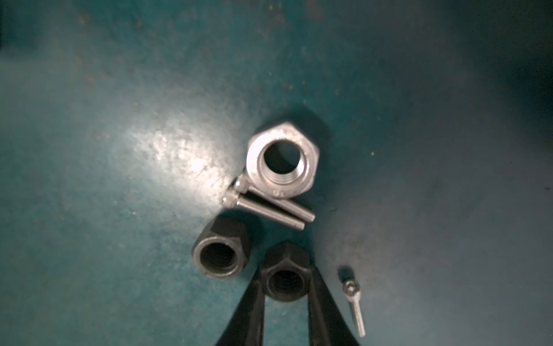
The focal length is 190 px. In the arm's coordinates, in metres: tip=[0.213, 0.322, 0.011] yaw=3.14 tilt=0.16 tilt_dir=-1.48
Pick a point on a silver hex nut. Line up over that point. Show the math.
Silver hex nut: pixel (282, 160)
Going straight down, the gripper lands at: (282, 277)
Gap right in the picture ~ 0.000 m
Gap up in the picture ~ 0.055 m
Picture right, in the arm's axes = (cos(yaw), sin(yaw)) = (cos(3.14), sin(3.14)) = (-1.000, 0.002)
Picture up, in the arm's axes = (-sin(yaw), cos(yaw)) = (-0.002, -1.000)
Move = gap right * picture right + gap up * picture up = 0.000 * (-1.000, 0.002) + 0.055 * (-0.002, -1.000) = (0.000, -0.055) m
New position = tip + move = (0.213, 0.322) + (0.000, -0.055) = (0.213, 0.267) m
Length of the move = sqrt(0.000**2 + (-0.055)**2) = 0.055 m
Lined up already (within 0.02 m)? 0.055 >= 0.02, so no
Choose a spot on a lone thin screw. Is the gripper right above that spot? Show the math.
Lone thin screw: pixel (355, 305)
Going straight down, the gripper lands at: (282, 277)
Gap right in the picture ~ 0.036 m
Gap up in the picture ~ -0.016 m
Picture right, in the arm's axes = (cos(yaw), sin(yaw)) = (cos(3.14), sin(3.14)) = (-1.000, 0.002)
Picture up, in the arm's axes = (-sin(yaw), cos(yaw)) = (-0.002, -1.000)
Move = gap right * picture right + gap up * picture up = 0.036 * (-1.000, 0.002) + (-0.016) * (-0.002, -1.000) = (-0.036, 0.016) m
New position = tip + move = (0.213, 0.322) + (-0.036, 0.016) = (0.177, 0.338) m
Length of the move = sqrt((-0.036)**2 + 0.016**2) = 0.039 m
Lined up (within 0.02 m)? 0.039 >= 0.02, so no
